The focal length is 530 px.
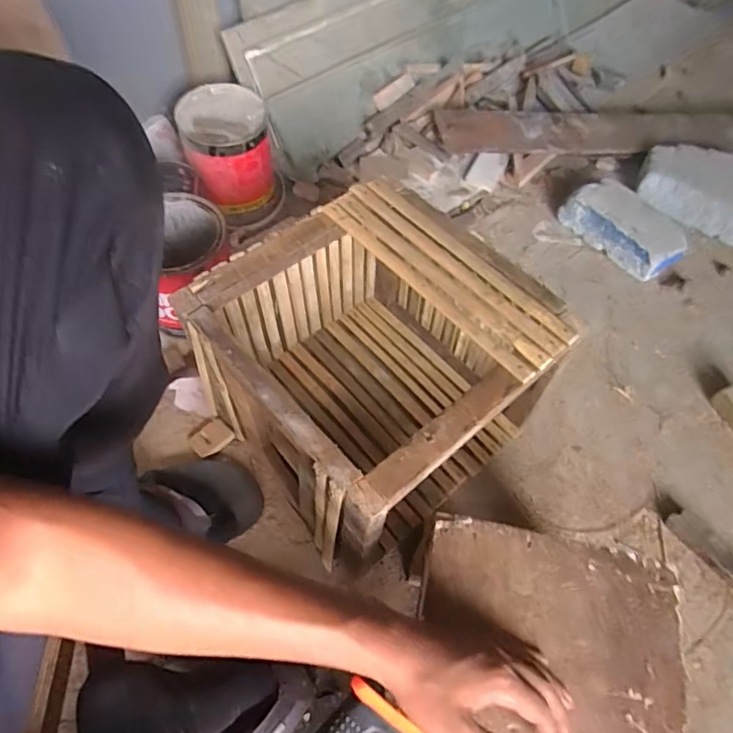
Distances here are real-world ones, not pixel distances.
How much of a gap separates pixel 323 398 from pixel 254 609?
460 mm

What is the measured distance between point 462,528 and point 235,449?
0.370m

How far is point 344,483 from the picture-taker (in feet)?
1.500

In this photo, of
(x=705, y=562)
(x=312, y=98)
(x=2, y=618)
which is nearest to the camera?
(x=2, y=618)

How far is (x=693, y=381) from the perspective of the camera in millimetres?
841

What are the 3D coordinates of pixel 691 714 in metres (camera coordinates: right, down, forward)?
(0.375, 0.401, 0.607)

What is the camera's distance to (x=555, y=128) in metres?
1.103

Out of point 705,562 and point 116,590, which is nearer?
point 116,590

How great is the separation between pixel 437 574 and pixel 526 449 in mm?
348

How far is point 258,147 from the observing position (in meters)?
0.895

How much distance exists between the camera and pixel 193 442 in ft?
2.417

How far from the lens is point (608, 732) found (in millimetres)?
417

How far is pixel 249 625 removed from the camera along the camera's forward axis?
1.079 feet

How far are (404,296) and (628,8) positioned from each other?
1245 millimetres

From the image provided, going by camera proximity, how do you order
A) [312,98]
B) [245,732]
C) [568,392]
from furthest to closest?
1. [312,98]
2. [568,392]
3. [245,732]

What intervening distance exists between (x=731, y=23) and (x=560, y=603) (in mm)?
1797

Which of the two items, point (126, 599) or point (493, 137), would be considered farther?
point (493, 137)

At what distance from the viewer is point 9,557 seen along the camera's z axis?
0.850 feet

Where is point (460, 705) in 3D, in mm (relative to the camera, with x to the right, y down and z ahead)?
(65, 234, 363)

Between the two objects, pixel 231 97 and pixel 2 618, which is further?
pixel 231 97

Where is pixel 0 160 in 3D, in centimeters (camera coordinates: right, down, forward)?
(-19.1, -10.7, 27.4)

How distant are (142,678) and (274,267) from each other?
0.441m

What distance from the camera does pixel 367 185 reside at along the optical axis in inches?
25.57
